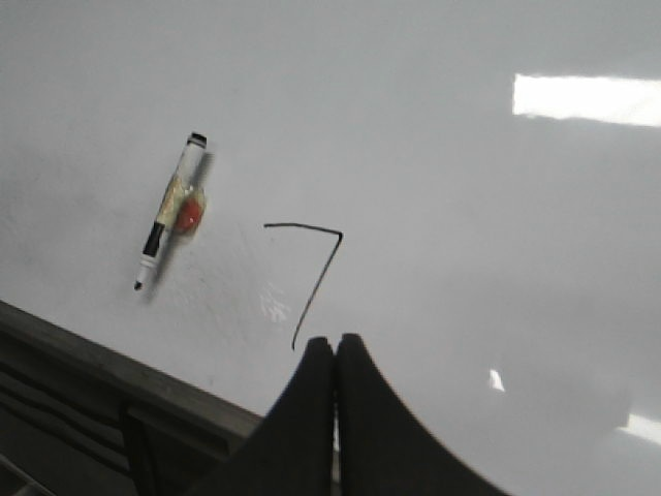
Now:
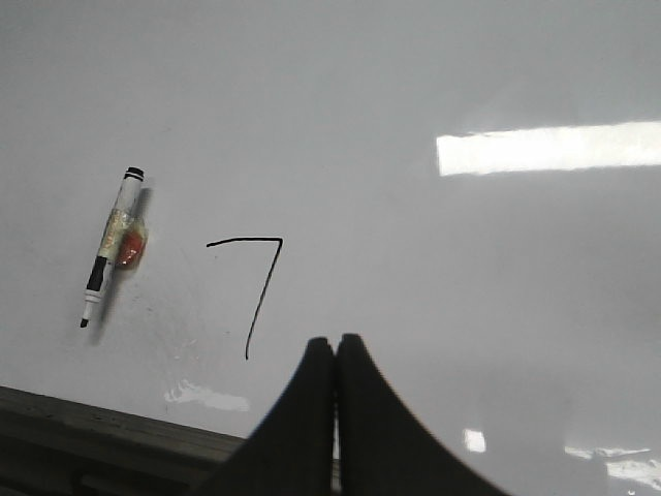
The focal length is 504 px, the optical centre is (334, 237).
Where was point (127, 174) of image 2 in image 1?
[190, 140]
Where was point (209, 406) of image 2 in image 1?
[252, 388]
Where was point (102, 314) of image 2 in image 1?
[156, 277]
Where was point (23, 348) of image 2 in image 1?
[80, 294]
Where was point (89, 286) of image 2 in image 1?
[145, 251]
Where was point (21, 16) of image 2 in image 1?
out of view
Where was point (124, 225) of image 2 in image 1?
[183, 193]
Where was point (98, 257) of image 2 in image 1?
[156, 224]
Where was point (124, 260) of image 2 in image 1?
[181, 228]
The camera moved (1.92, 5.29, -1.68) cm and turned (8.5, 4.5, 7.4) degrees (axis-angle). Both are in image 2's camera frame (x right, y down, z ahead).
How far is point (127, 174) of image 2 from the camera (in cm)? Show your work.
In image 1: (190, 140)
Lens distortion: small
With the camera's turn undone = (190, 140) rotated by (-8.5, -4.5, -7.4) degrees = (142, 236)
Disparity in y = 236 - 174 = 62 px
Pixels from centre = 236 - 237 = -1 px
Depth = (focal length * move down - pixels from centre * move ahead) / disparity = (504 * 5.29 - (-1) * (-1.68)) / 62 = (2666.16 - 1.68) / 62 = 2664.48 / 62 = 43.0 cm
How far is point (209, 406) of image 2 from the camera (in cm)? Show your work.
In image 1: (252, 388)
Lens distortion: small
With the camera's turn undone = (252, 388) rotated by (-8.5, -4.5, -7.4) degrees = (231, 490)
Disparity in y = 490 - 406 = 84 px
Pixels from centre = 490 - 237 = 253 px
Depth = (focal length * move down - pixels from centre * move ahead) / disparity = (504 * 5.29 - 253 * (-1.68)) / 84 = (2666.16 - (-425.04)) / 84 = 3091.2 / 84 = 36.8 cm
